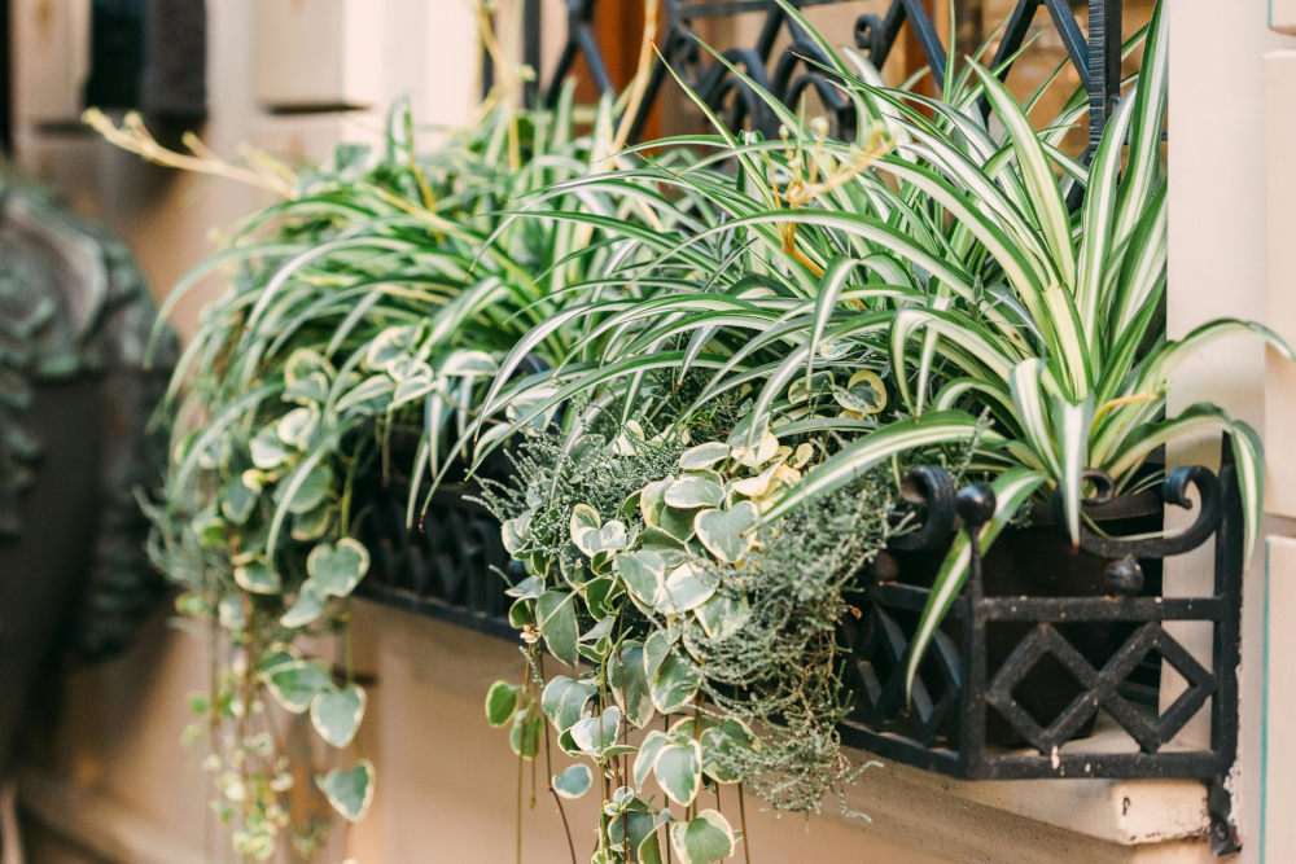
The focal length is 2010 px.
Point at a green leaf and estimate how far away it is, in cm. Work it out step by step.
Location: (962, 561)
Edge pixels: (905, 688), (1024, 468)
Size in the image = sqrt((1024 - 905)^2 + (688 - 468)^2) = 250 px
Actual size ≈ 13.9 cm
Depth = focal length * actual size / size in the image = 2010 * 13.9 / 250 = 111.8 cm
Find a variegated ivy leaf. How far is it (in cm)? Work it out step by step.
Location: (630, 682)
Edge pixels: (621, 643), (639, 727)
Size in the image = sqrt((639 - 621)^2 + (727 - 643)^2) = 86 px
Actual size ≈ 5.3 cm
Depth = focal length * actual size / size in the image = 2010 * 5.3 / 86 = 123.9 cm
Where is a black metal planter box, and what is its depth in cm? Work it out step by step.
Location: (962, 650)
Edge pixels: (372, 566), (1234, 676)
Size in the image = sqrt((1234 - 372)^2 + (676 - 566)^2) = 869 px
Actual size ≈ 50.7 cm
Depth = focal length * actual size / size in the image = 2010 * 50.7 / 869 = 117.3 cm
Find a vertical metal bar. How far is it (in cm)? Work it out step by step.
Location: (1226, 650)
Edge pixels: (1222, 852), (1230, 441)
Size in the image = sqrt((1230 - 1222)^2 + (852 - 441)^2) = 411 px
Actual size ≈ 24.2 cm
Depth = focal length * actual size / size in the image = 2010 * 24.2 / 411 = 118.4 cm
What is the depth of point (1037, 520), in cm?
115.9
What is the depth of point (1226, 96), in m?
1.207
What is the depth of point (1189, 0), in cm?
122.3
